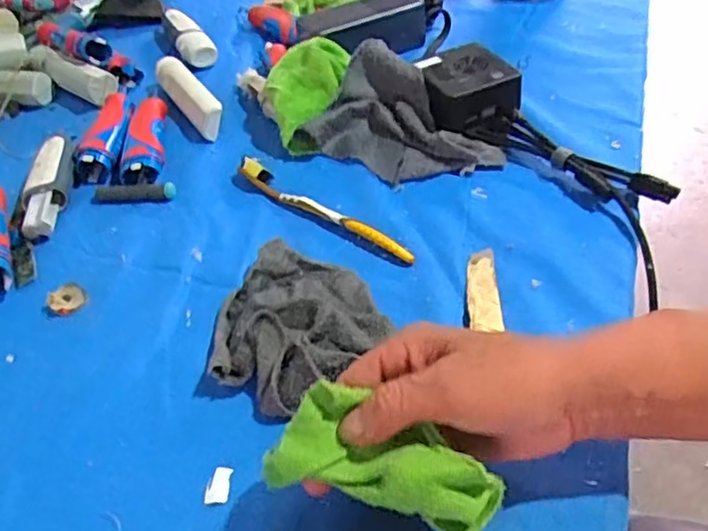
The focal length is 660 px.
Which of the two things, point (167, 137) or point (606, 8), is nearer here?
point (167, 137)

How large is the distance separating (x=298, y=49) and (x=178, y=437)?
36.7cm

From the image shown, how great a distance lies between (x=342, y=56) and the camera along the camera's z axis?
0.617 m

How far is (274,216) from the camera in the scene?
0.525m

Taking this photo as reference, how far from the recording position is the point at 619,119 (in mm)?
565

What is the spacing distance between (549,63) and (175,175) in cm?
37.9

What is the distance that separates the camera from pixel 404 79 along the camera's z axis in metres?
0.577

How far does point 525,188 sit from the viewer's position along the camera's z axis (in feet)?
1.696

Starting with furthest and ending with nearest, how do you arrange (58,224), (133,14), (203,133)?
(133,14)
(203,133)
(58,224)

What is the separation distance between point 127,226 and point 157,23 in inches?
15.06

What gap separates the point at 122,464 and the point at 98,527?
0.037 m

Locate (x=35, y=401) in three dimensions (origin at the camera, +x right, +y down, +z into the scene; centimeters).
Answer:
(-20.2, 8.6, 41.7)

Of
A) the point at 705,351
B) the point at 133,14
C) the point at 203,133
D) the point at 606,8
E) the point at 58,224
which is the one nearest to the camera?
the point at 705,351

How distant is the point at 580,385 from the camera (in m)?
0.306

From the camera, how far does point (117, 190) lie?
1.820 ft

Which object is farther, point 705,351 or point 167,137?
point 167,137

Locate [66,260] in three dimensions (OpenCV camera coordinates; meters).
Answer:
(-0.223, -0.004, 0.510)

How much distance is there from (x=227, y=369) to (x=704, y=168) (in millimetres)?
1312

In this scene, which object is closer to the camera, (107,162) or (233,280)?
(233,280)

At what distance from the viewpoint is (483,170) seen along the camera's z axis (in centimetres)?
53.3

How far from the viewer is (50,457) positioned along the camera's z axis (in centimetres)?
38.5

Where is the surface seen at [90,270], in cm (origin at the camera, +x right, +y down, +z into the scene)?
(-19.9, 0.4, 49.8)

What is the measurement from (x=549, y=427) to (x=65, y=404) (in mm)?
291
